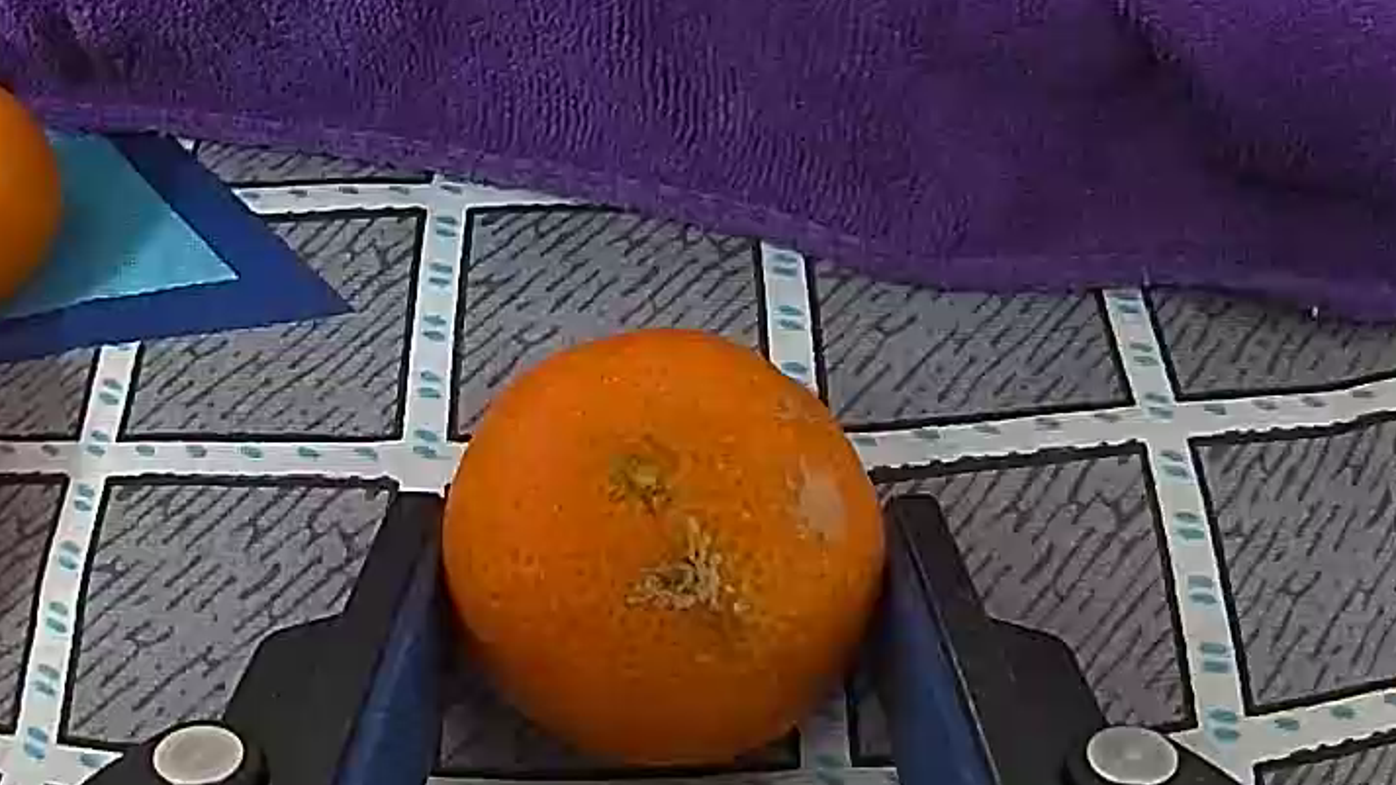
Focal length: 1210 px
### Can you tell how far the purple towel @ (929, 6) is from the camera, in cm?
Looking through the camera, the purple towel @ (929, 6) is about 13.1 centimeters away.

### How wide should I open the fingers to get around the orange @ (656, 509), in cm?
In reality, the orange @ (656, 509) is 3.9 centimeters wide.

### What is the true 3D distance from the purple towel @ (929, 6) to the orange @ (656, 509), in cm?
Measured point to point, the purple towel @ (929, 6) and the orange @ (656, 509) are 6.5 centimeters apart.

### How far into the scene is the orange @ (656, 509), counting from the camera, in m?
In camera coordinates, the orange @ (656, 509) has a depth of 0.098 meters.

